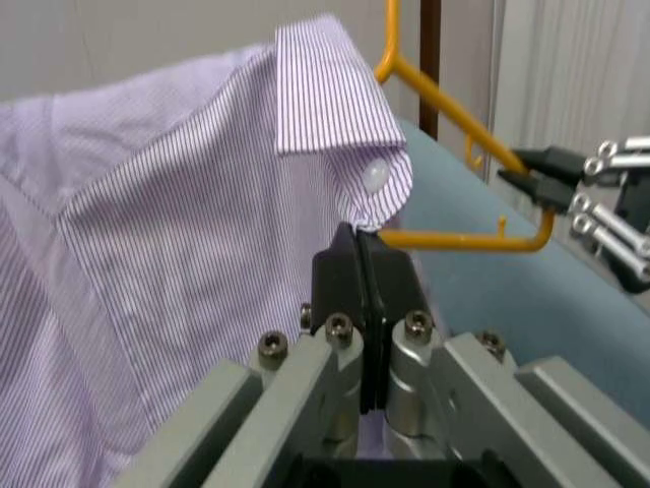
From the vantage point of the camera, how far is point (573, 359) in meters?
0.485

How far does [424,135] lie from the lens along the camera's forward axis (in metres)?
0.776

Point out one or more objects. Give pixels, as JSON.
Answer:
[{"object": "small white button", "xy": [377, 174]}]
